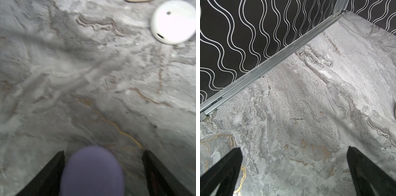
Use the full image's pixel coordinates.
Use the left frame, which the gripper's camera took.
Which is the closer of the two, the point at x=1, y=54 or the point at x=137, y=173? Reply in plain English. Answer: Of the point at x=1, y=54 and the point at x=137, y=173, nearest the camera position is the point at x=137, y=173.
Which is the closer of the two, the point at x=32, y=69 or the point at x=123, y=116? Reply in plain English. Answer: Of the point at x=32, y=69 and the point at x=123, y=116, nearest the camera position is the point at x=123, y=116.
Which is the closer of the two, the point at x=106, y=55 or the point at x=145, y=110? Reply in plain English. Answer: Of the point at x=106, y=55 and the point at x=145, y=110, nearest the camera position is the point at x=145, y=110.
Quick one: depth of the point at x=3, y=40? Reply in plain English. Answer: In camera coordinates, the point at x=3, y=40 has a depth of 156 mm.
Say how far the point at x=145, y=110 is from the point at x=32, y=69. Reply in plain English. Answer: The straight-line distance between the point at x=145, y=110 and the point at x=32, y=69 is 138 mm.
